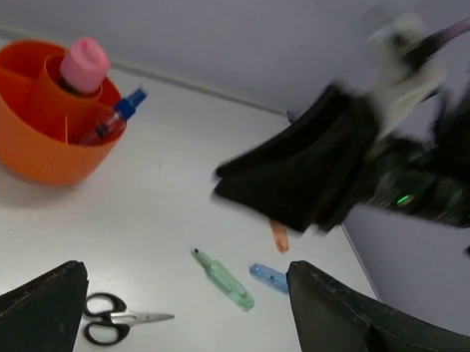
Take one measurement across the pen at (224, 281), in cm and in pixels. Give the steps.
Actual span ≈ 11.9 cm
Edge pixels: (193, 249), (251, 308)
Span in pixels = √((251 - 193)² + (308 - 249)²) = 83 px
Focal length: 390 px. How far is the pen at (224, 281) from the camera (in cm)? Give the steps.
Distance = focal length × actual span / span in pixels = 390 × 11.9 / 83 = 55.9 cm
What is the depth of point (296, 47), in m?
0.797
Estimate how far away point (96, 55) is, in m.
0.371
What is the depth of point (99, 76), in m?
0.383
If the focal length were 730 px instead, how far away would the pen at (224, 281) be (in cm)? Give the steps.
Distance = focal length × actual span / span in pixels = 730 × 11.9 / 83 = 104.7 cm
